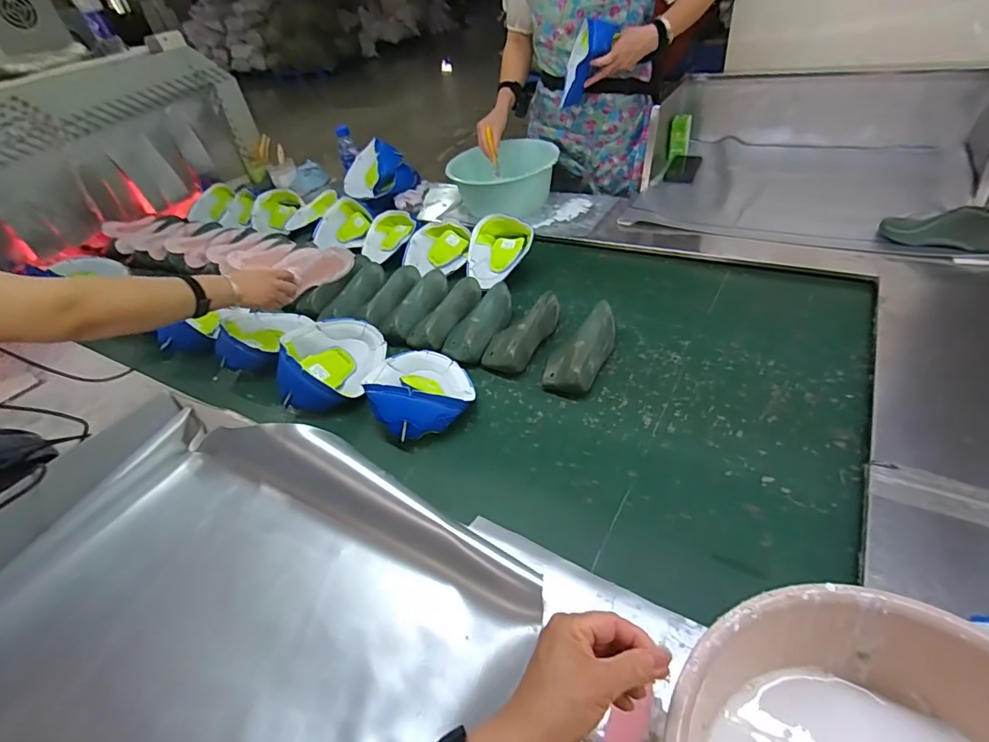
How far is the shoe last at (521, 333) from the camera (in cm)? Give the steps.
Edge pixels: (555, 293), (494, 372)
Physical size ≈ 19.2 cm
Size in pixels = √((555 - 494)² + (372 - 293)²) = 100 px
Focal length ≈ 490 px
Distance = focal length × physical size / size in pixels = 490 × 19.2 / 100 = 94.1 cm
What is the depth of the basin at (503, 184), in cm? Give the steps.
Edge pixels: (444, 171), (552, 171)
Physical size ≈ 31.1 cm
Size in pixels = 552 - 444 = 108 px
Distance = focal length × physical size / size in pixels = 490 × 31.1 / 108 = 141.1 cm
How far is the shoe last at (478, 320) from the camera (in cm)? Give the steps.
Edge pixels: (507, 286), (450, 358)
Physical size ≈ 18.6 cm
Size in pixels = √((507 - 450)² + (358 - 286)²) = 92 px
Distance = focal length × physical size / size in pixels = 490 × 18.6 / 92 = 99.1 cm
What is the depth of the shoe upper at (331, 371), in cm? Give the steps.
Edge pixels: (277, 360), (384, 360)
Physical size ≈ 20.3 cm
Size in pixels = 384 - 277 = 107 px
Distance = focal length × physical size / size in pixels = 490 × 20.3 / 107 = 93.0 cm
